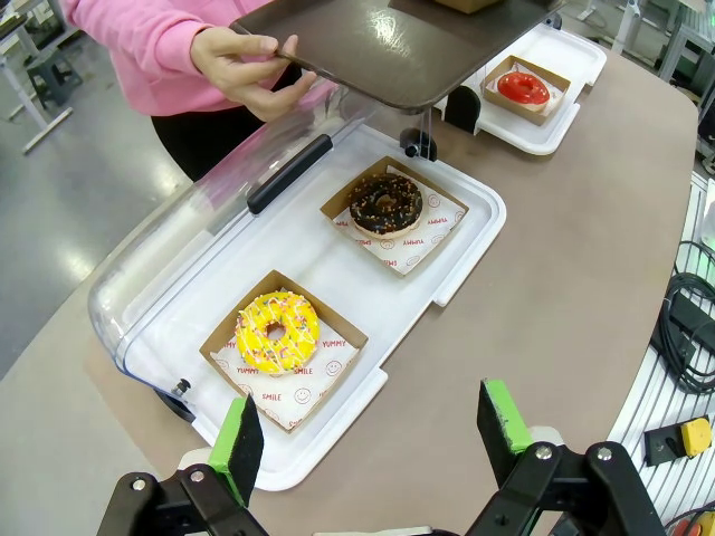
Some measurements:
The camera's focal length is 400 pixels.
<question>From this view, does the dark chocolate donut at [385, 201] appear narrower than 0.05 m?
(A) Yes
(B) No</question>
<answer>(B)</answer>
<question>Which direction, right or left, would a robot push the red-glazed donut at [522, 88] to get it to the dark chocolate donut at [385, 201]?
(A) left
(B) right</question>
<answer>(A)</answer>
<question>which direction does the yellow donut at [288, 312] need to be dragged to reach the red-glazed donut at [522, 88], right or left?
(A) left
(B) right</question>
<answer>(B)</answer>
